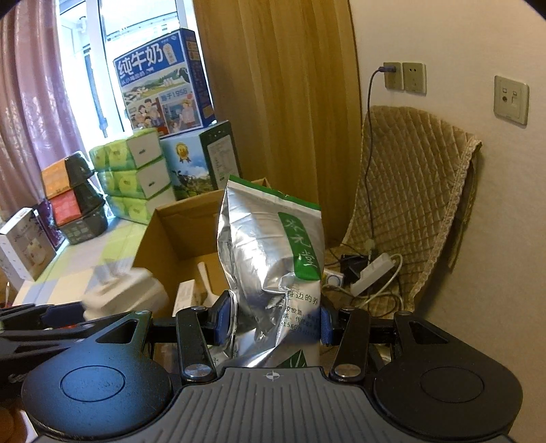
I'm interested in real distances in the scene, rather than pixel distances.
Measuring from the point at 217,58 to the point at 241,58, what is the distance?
0.234 feet

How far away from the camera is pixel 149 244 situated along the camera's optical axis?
37.7 centimetres

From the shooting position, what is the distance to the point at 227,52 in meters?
0.598

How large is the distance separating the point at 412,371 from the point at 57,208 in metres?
0.864

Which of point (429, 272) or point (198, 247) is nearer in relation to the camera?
point (198, 247)

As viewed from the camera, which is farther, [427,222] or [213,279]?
[427,222]

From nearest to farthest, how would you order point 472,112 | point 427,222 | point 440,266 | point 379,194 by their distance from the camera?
1. point 472,112
2. point 427,222
3. point 440,266
4. point 379,194

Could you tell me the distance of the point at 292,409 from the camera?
0.045m

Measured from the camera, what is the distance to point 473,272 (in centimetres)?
52.0

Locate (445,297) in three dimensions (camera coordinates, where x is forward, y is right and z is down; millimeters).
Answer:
(651, 544, 192)

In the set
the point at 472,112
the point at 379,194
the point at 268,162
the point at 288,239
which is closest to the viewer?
the point at 288,239

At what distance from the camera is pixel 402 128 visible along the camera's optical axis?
0.582 metres

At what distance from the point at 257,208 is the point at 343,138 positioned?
82.8 cm

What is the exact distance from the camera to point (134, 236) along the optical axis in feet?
2.071

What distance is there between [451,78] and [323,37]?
439mm

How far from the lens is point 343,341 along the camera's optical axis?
0.071m

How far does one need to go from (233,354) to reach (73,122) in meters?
1.764

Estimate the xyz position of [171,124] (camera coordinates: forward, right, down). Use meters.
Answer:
(0.597, -0.263, -0.296)

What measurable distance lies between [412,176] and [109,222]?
927 millimetres

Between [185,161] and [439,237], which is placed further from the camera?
[185,161]

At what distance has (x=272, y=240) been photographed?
0.132 m

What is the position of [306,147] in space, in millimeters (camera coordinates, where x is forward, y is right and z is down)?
(833, 121, -302)

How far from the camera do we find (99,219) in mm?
656
